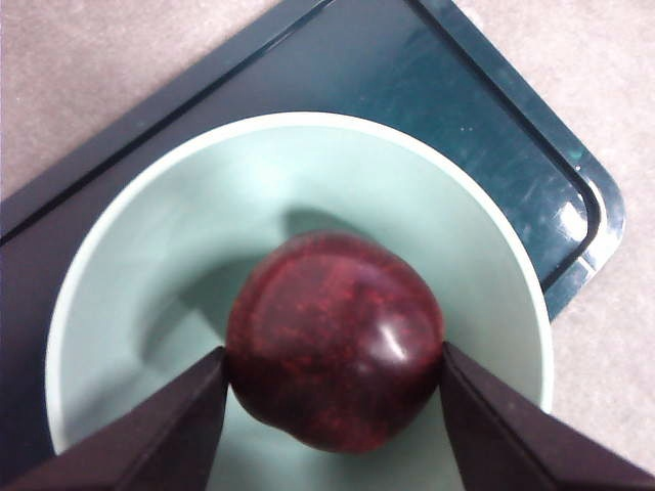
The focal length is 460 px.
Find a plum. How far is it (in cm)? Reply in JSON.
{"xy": [337, 341], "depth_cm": 10.4}
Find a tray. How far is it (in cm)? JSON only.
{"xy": [461, 92], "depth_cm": 19.8}
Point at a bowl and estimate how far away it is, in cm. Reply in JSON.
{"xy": [155, 257], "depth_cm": 13.5}
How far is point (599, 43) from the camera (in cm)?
21.5
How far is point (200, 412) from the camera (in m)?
0.098
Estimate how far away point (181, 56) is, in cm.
18.4
